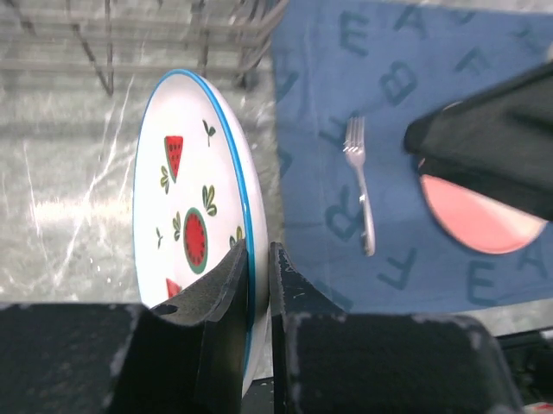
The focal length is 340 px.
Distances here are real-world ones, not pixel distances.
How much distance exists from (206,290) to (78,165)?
12.64 inches

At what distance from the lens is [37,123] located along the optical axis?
34.1cm

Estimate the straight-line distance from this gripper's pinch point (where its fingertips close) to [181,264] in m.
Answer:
0.119

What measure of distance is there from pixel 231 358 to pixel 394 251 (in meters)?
0.367

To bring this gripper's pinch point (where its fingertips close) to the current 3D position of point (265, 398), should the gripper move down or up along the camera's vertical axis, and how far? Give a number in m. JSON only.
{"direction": "down", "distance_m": 0.182}

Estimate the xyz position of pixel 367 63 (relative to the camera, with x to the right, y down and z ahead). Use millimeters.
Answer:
(120, -190, 438)

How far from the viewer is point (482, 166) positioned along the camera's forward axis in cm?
11.9

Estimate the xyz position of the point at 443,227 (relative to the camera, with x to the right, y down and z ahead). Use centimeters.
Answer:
(21.4, 2.3, 42.7)

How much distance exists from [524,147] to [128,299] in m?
0.342

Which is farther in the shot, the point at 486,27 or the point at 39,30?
the point at 486,27

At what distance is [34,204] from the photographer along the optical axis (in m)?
0.329

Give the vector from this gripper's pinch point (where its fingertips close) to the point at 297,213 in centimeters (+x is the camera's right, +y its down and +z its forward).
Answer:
(3.1, -1.3, 23.8)

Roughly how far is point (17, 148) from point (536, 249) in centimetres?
63.8

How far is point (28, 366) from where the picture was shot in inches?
1.20

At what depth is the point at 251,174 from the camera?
14.1 centimetres

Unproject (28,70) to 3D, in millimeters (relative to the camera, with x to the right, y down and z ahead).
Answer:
(-255, -144, 345)

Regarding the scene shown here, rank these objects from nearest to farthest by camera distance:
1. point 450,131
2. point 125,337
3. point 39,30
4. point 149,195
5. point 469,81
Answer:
point 125,337
point 450,131
point 149,195
point 39,30
point 469,81

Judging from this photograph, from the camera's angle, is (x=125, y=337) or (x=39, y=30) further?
(x=39, y=30)

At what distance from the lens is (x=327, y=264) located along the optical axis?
0.387 m

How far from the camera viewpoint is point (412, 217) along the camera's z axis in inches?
16.56

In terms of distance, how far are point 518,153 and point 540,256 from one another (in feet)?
1.485

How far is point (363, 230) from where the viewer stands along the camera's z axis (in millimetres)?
402

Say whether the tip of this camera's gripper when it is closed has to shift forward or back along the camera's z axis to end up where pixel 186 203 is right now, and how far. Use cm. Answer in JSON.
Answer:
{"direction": "forward", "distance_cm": 8.9}

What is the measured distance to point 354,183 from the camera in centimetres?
40.8

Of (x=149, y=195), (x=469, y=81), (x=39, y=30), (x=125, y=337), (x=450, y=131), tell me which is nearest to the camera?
(x=125, y=337)

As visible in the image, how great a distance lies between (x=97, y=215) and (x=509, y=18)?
2.095 ft
